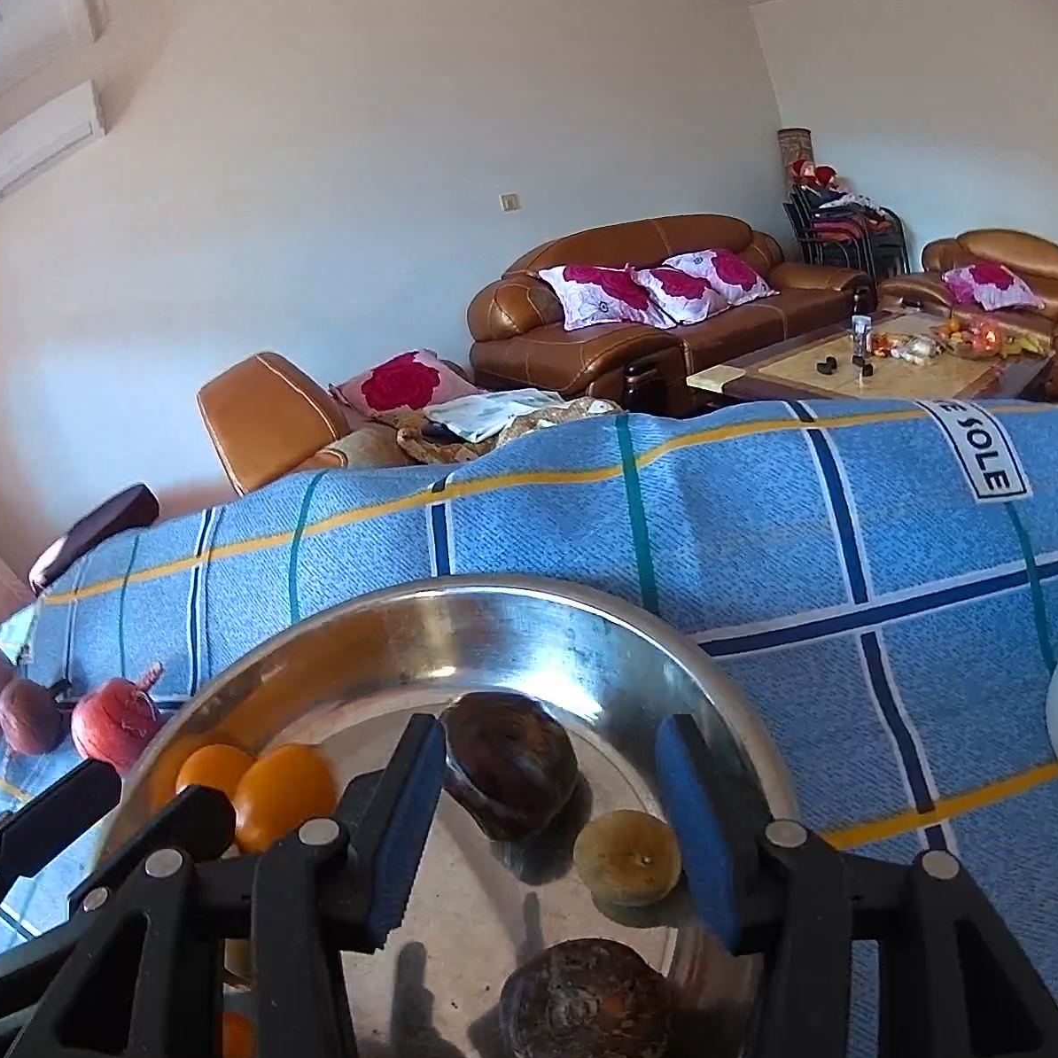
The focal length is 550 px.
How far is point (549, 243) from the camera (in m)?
2.29
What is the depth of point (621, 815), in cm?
13.1
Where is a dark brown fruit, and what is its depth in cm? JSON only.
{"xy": [511, 764], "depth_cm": 14.6}
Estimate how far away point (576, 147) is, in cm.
221.2
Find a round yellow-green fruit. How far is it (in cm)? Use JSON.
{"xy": [626, 859], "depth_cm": 12.3}
